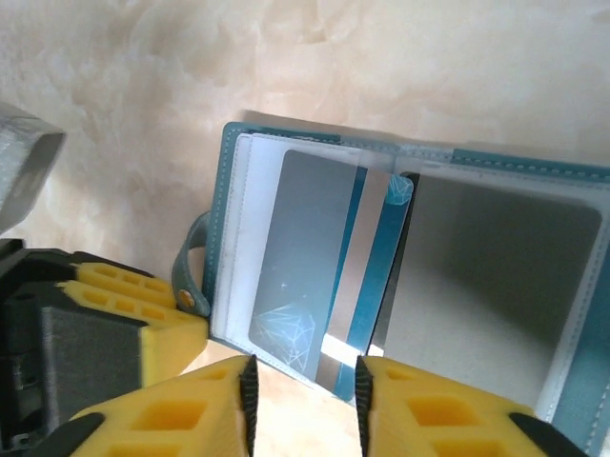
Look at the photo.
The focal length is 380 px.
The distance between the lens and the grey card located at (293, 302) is 153 millimeters.
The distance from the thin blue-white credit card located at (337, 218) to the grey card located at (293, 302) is 40 millimeters.
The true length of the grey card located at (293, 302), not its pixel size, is 86 millimeters.
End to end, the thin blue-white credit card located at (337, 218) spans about 86 millimeters.
